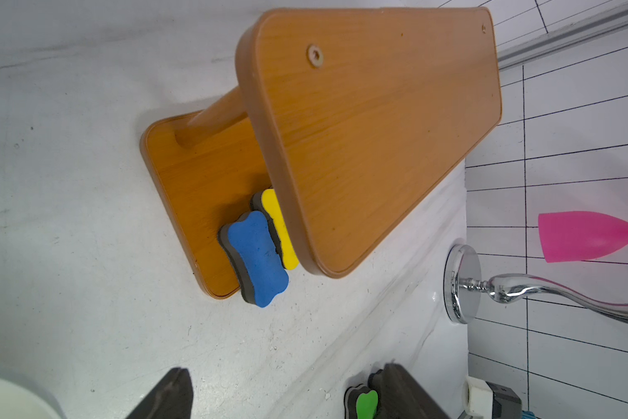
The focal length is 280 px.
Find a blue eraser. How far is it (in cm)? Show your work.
Pixel: (244, 238)
Edges: (238, 219), (272, 299)
Apparent size = sqrt((272 - 238)^2 + (299 - 219)^2) = 87 px
Physical size: about 7.0 cm
Depth = focal length * physical size / apparent size = 280 * 7.0 / 87 = 22.5 cm
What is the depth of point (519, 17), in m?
0.51
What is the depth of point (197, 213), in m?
0.22
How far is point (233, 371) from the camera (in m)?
0.24
